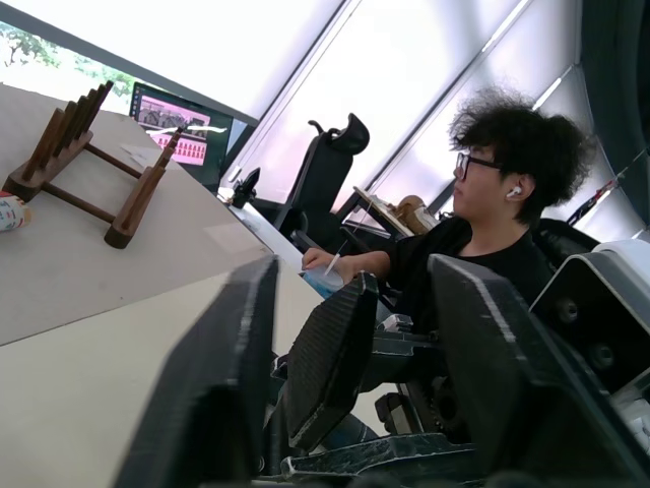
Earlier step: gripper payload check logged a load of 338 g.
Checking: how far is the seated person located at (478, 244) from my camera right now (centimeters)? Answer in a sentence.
It's about 88.3 cm away.
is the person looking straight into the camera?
No, looking off to the side.
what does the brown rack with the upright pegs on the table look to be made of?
It looks like it's made of dark wood.
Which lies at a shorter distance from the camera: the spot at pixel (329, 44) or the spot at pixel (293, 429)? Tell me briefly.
the spot at pixel (293, 429)
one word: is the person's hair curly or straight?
Curly
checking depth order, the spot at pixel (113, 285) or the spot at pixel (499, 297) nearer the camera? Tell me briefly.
the spot at pixel (499, 297)
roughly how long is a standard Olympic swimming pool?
50 metres
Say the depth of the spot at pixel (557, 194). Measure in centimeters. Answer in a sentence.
The spot at pixel (557, 194) sits about 80.5 cm away.
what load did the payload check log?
The payload check logged 338 g.
